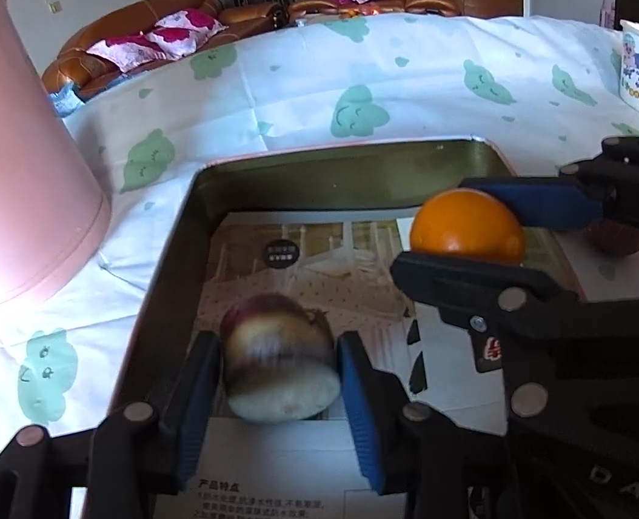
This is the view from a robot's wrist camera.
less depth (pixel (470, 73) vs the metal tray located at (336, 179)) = The metal tray located at (336, 179).
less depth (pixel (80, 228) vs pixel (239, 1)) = Pixel (80, 228).
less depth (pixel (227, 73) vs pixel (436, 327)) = Pixel (436, 327).
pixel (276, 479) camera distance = 0.113 meters.
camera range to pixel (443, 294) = 0.102 meters.
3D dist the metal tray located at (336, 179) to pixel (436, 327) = 0.088 meters.
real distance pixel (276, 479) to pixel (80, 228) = 0.190 meters.
